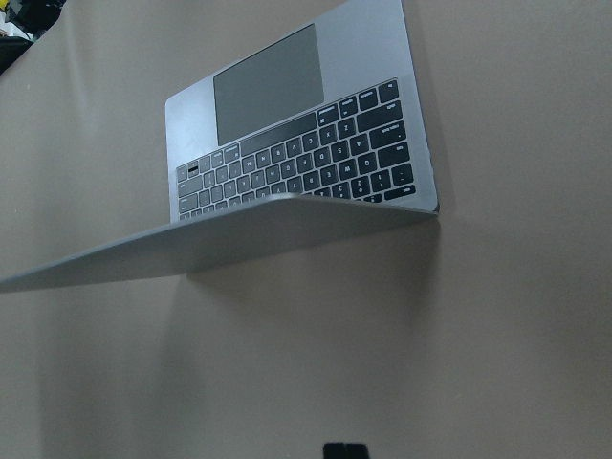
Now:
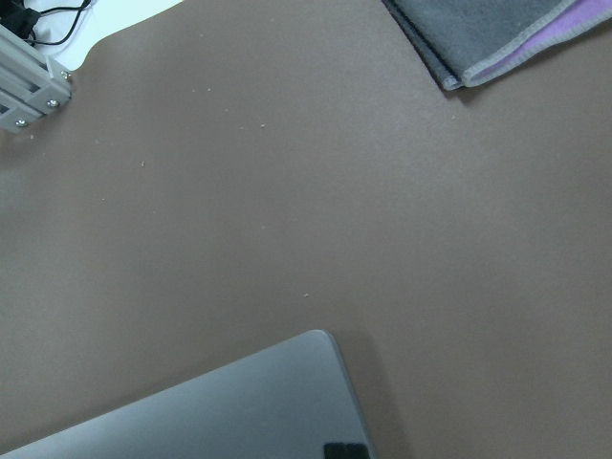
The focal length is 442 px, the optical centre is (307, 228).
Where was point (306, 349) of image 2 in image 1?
out of view
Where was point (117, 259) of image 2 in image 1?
out of view
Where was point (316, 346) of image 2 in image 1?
out of view
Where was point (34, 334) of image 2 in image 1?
[217, 19]
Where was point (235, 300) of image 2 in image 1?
out of view
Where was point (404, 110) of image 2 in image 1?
out of view
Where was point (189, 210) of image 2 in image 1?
out of view
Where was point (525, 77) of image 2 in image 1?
out of view
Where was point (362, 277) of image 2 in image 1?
out of view
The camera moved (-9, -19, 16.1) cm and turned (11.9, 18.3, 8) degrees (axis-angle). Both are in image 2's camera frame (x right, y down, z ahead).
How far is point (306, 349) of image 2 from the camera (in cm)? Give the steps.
In image 1: out of view, so can't triangulate
Estimated depth ≈ 25.8 cm
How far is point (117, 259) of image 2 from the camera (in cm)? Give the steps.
In image 1: out of view, so can't triangulate
Estimated depth ≈ 32.3 cm
